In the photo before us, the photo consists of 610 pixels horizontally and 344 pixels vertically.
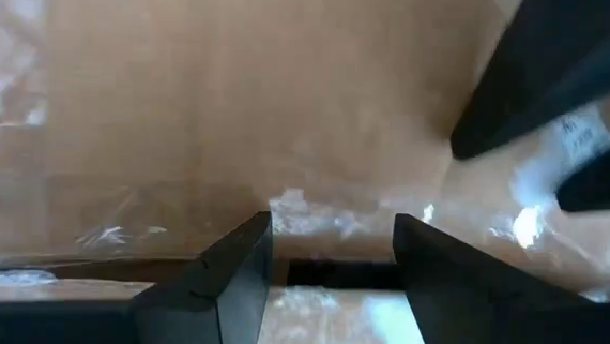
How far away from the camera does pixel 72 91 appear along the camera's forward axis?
4.12 inches

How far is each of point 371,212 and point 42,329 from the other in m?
0.105

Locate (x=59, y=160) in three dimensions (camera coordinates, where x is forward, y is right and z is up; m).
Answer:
(0.105, -0.075, 0.004)

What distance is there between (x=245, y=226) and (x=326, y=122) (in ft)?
0.153

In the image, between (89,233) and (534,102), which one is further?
(89,233)

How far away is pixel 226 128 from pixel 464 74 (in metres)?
0.082

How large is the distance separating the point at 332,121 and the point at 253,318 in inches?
2.63

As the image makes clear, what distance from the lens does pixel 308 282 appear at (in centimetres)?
12.9

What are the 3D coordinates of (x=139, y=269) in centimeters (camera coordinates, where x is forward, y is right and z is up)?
(11.7, -5.6, -3.3)

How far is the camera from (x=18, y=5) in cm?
9.2

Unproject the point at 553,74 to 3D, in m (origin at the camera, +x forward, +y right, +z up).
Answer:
(0.080, 0.058, 0.023)

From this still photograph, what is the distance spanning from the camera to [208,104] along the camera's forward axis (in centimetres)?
11.0

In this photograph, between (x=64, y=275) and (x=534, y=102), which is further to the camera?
(x=64, y=275)

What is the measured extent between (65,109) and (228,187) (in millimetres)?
54

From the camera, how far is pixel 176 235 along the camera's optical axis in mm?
116

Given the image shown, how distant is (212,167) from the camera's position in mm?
115

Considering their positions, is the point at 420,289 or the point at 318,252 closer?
the point at 420,289

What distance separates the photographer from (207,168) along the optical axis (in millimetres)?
115

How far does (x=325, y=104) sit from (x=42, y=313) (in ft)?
0.315

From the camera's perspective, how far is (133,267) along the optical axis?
4.62 inches

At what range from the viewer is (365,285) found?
13.5 centimetres
